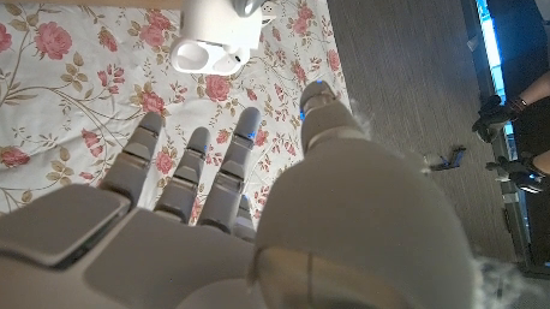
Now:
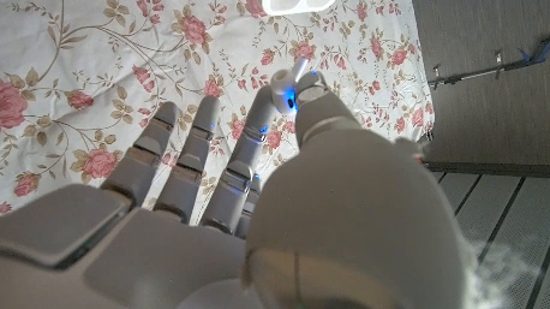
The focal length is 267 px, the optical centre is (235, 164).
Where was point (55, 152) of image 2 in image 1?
out of view
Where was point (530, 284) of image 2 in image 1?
out of view
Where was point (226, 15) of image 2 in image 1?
[186, 95]
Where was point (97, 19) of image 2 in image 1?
[52, 82]
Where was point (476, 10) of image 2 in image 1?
[403, 120]
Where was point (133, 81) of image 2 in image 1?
[80, 144]
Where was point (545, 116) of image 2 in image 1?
[467, 213]
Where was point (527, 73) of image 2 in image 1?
[448, 175]
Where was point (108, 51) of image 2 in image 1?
[58, 112]
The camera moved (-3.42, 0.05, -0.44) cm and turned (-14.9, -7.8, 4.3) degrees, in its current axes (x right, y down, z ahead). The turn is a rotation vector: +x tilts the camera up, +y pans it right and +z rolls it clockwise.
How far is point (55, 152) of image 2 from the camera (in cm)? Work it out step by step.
In image 1: out of view, so can't triangulate
Estimated depth ≈ 49.7 cm
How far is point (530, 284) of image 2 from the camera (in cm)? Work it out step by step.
In image 1: out of view, so can't triangulate
Estimated depth ≈ 111.7 cm
